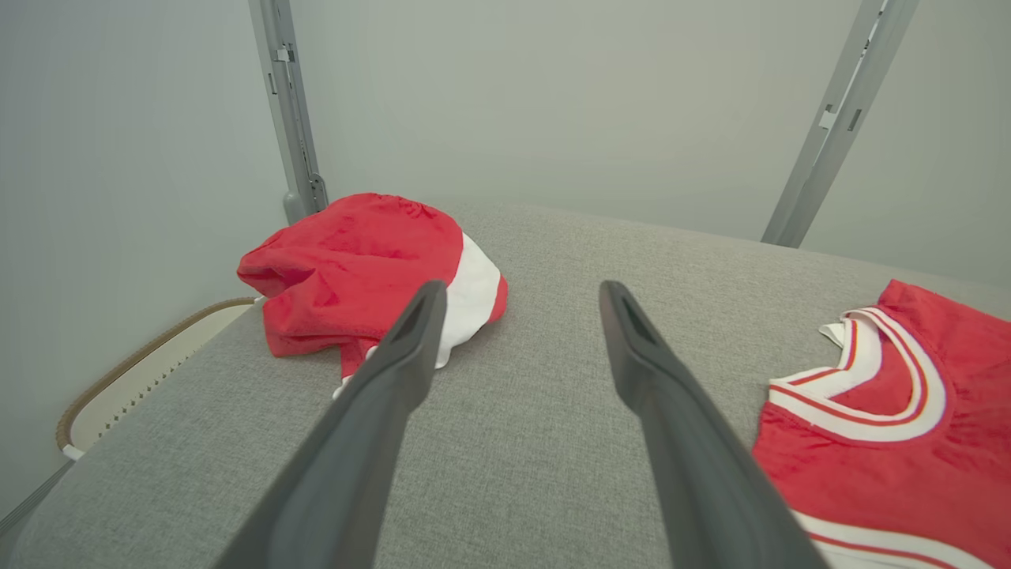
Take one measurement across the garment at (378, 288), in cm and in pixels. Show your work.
True span ≈ 18.2 cm
Endpoints: (269, 346), (471, 240)
Span in the image = sqrt((471 - 269)^2 + (346 - 240)^2) = 228 px
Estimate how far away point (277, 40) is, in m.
0.681
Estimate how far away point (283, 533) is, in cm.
5.1
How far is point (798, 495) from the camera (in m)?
0.187
